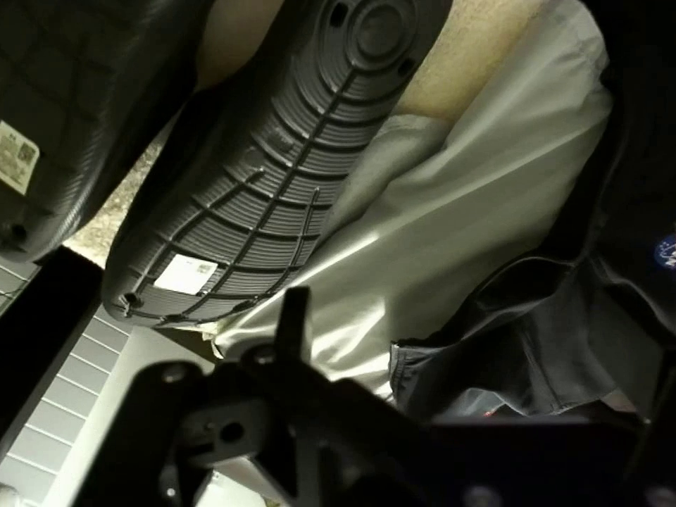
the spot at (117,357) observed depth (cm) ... 141.2
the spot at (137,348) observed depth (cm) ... 148.5
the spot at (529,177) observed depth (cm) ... 34.4
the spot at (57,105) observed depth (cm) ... 26.1
